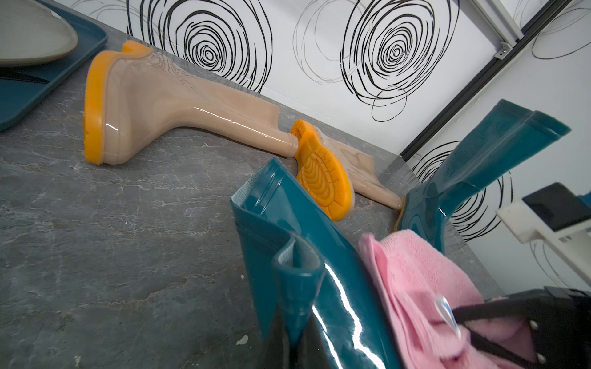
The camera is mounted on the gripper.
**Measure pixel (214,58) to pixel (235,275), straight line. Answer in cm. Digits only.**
50.9

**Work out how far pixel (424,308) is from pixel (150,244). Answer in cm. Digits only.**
25.3

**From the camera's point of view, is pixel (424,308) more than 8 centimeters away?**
Yes

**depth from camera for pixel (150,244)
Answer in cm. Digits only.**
20.0

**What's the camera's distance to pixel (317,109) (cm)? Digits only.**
65.7

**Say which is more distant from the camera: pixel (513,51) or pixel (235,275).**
pixel (513,51)

